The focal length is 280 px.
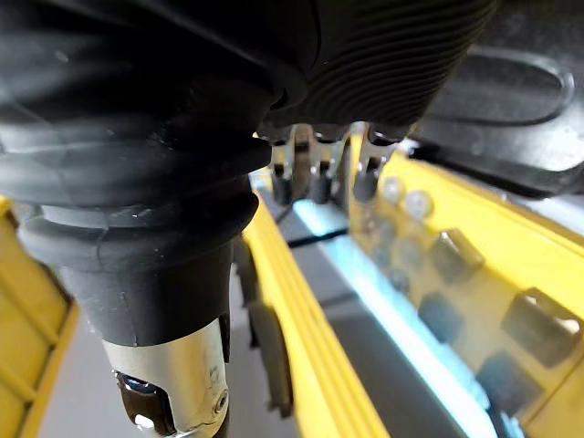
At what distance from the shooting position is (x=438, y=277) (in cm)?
76.2

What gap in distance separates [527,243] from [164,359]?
66.9 centimetres

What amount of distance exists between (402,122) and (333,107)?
1.29 inches

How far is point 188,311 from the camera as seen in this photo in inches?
2.90

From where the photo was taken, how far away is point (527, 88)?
0.208 m

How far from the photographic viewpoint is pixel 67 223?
6.0 cm

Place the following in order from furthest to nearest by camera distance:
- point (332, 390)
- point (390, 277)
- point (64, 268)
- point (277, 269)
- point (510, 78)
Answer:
point (390, 277), point (277, 269), point (332, 390), point (510, 78), point (64, 268)

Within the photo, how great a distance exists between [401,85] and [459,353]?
85.5 cm

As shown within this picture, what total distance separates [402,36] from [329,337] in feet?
1.369

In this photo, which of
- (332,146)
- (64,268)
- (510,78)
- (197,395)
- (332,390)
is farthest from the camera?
(332,390)

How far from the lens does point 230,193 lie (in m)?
0.070

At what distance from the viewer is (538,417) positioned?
0.560 meters

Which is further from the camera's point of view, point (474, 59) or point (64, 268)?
point (474, 59)

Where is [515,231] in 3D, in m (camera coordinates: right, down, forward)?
(0.452, 0.002, 0.549)

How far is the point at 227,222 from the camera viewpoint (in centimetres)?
6.7

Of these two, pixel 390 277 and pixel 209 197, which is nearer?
pixel 209 197

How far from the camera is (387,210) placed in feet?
3.016

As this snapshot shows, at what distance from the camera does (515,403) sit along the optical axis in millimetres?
607

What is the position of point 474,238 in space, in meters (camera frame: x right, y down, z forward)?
(0.430, 0.019, 0.633)

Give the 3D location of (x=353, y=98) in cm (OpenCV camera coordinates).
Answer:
(2.1, -4.1, 8.5)

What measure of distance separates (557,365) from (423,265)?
0.347 metres

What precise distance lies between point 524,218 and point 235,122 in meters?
0.698

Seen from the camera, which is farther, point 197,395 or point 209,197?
point 197,395
